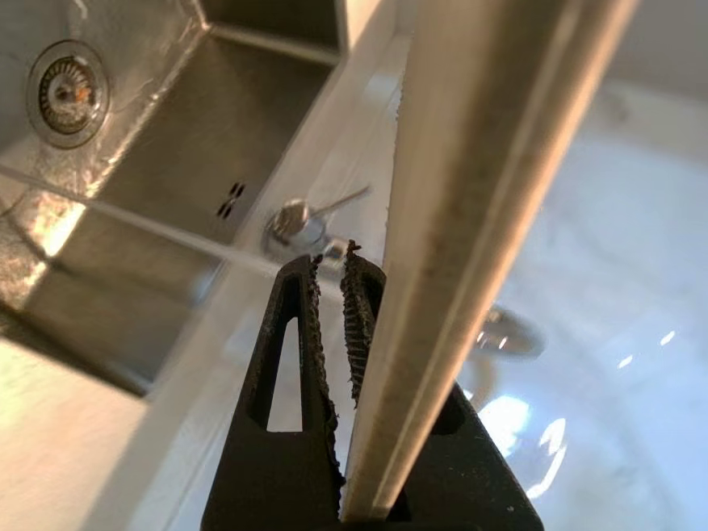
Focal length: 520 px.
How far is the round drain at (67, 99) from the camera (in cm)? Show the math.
Real size: about 10.4 cm
Opposite edges: (67, 40), (67, 148)
Size in pixels = 148 - 40 = 108 px
Distance from the camera = focal length * real size / size in pixels = 520 * 10.4 / 108 = 50.1 cm
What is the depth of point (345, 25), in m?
0.586
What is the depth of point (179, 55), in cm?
63.9
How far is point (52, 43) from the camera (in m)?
0.489
